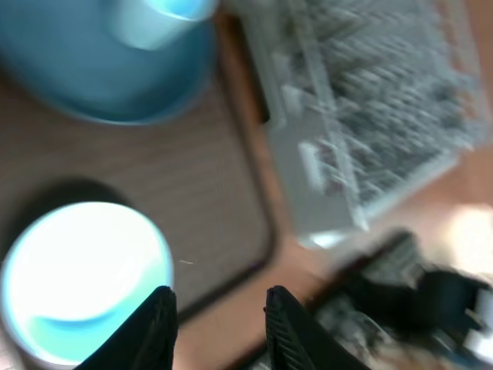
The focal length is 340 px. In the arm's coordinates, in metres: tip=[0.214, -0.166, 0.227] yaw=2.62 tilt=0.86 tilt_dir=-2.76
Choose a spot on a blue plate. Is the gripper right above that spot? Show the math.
Blue plate: at (110, 82)
Going straight down, the gripper lands at: (54, 264)
Offset right in the image ≈ 0.033 m
Offset up in the image ≈ 0.173 m
Image right, in the arm's axes = (cos(yaw), sin(yaw)) = (cos(2.62), sin(2.62)) = (-0.867, 0.498)
Image up, in the arm's axes = (-sin(yaw), cos(yaw)) = (-0.498, -0.867)
Move = offset right * image right + offset up * image up = 0.033 * (-0.867, 0.498) + 0.173 * (-0.498, -0.867) = (-0.115, -0.134) m
New position = tip + move = (0.214, -0.166) + (-0.115, -0.134) = (0.099, -0.300) m
Length of the move = sqrt((-0.115)^2 + (-0.134)^2) = 0.177 m
Lined up (within 0.02 m)? 0.177 >= 0.02, so no
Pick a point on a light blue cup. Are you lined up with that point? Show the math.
Light blue cup: at (87, 263)
Going straight down, the gripper lands at: (54, 264)
Offset right in the image ≈ 0.027 m
Offset up in the image ≈ 0.001 m
Image right, in the arm's axes = (cos(yaw), sin(yaw)) = (cos(2.62), sin(2.62)) = (-0.867, 0.498)
Image up, in the arm's axes = (-sin(yaw), cos(yaw)) = (-0.498, -0.867)
Move = offset right * image right + offset up * image up = 0.027 * (-0.867, 0.498) + 0.001 * (-0.498, -0.867) = (-0.024, 0.013) m
New position = tip + move = (0.214, -0.166) + (-0.024, 0.013) = (0.190, -0.153) m
Length of the move = sqrt((-0.024)^2 + 0.013^2) = 0.027 m
Lined up (within 0.02 m)? 0.027 >= 0.02, so no
